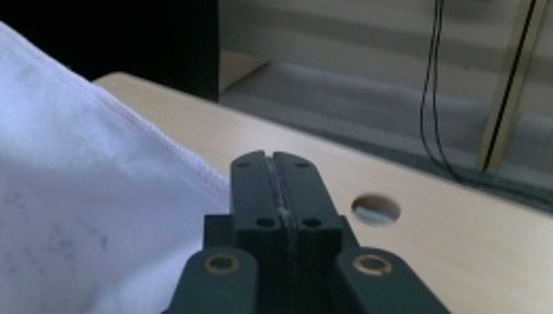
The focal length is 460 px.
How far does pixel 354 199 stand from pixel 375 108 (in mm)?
1496

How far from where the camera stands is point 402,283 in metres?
0.066

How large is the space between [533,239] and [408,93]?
118.0cm

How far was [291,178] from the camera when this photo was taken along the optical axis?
3.81 inches

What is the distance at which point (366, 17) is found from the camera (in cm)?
152.6

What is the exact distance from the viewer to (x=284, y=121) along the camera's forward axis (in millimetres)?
1906

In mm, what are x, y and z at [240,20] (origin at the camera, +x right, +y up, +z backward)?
(-143, 538, -1799)

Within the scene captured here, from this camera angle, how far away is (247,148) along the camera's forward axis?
0.592 meters

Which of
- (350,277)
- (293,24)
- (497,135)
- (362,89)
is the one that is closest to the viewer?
(350,277)

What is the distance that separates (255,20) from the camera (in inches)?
69.43

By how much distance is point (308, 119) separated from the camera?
1913mm

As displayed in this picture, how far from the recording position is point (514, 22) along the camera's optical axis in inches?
52.05

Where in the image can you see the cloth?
(13, 216)

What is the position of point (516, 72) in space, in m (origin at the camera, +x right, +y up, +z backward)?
(0.678, 0.240, -1.377)

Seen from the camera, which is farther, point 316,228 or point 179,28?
point 179,28

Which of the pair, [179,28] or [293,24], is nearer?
[179,28]

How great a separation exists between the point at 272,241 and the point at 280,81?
7.127 ft

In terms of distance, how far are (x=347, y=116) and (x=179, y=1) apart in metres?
0.862
